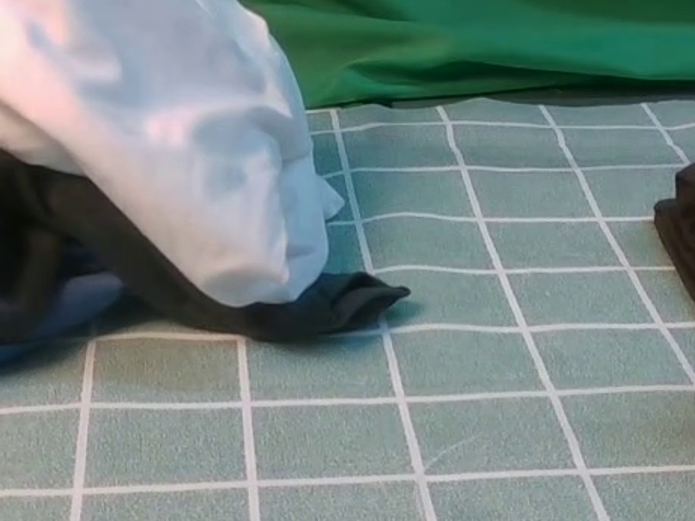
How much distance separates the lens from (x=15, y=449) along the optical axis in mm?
408

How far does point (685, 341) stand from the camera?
0.468m

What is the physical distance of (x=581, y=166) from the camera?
0.595m

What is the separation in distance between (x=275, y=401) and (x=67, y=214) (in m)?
0.091

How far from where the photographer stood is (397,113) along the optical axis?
63.8 centimetres

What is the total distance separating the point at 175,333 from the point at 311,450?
8.1 cm

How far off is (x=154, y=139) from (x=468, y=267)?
0.135 meters

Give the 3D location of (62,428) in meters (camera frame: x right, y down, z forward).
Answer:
(-0.087, 0.052, 0.417)

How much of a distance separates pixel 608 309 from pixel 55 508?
0.690ft

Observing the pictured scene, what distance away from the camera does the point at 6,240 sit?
1.469 feet

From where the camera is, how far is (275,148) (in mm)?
479

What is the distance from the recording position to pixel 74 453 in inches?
15.94

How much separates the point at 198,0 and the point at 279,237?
9.6 centimetres

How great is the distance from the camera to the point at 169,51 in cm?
46.5

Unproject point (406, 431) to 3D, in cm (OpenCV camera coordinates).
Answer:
(1.8, 5.3, 41.8)

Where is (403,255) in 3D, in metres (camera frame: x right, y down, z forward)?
(0.021, -0.002, 0.518)

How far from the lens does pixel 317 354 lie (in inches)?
17.91
